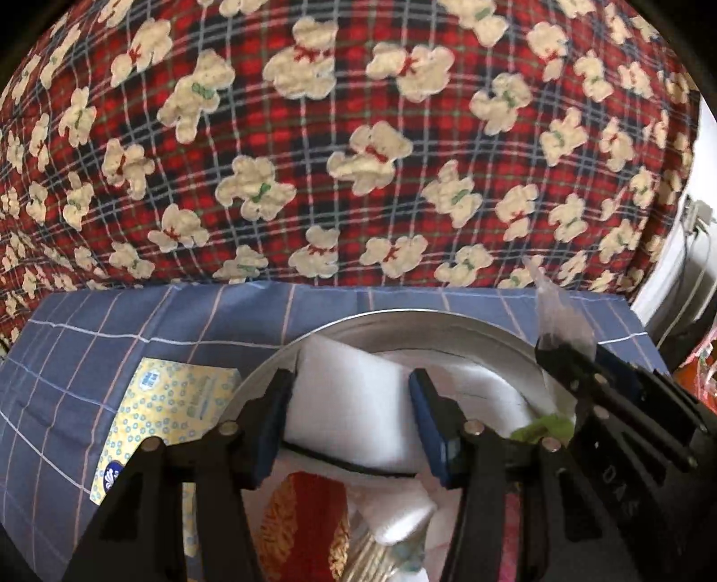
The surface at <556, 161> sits 8.7 in from the camera.
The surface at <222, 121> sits 6.9 in from the camera.
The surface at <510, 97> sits 6.8 in from the camera.
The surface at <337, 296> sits 12.4 in from the camera.
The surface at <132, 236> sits 9.4 in from the camera.
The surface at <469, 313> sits 12.2 in from the camera.
